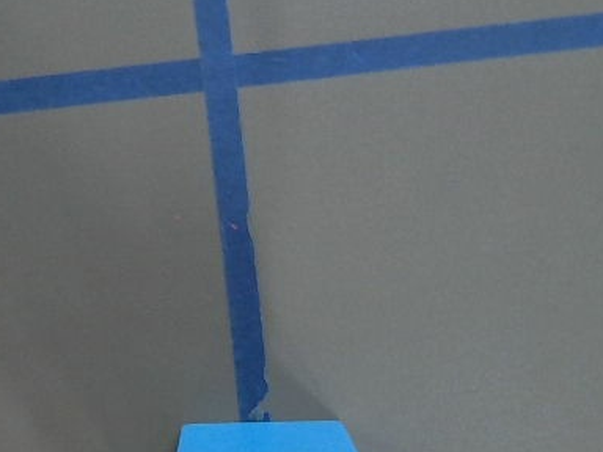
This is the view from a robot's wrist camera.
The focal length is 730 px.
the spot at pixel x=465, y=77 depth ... 23 cm
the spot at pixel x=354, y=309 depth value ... 23 cm
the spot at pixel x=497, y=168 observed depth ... 23 cm
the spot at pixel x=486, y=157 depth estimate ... 23 cm
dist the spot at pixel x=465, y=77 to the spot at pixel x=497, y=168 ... 3 cm
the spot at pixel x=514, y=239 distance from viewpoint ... 23 cm
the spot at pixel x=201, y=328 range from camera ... 22 cm
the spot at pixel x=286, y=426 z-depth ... 22 cm
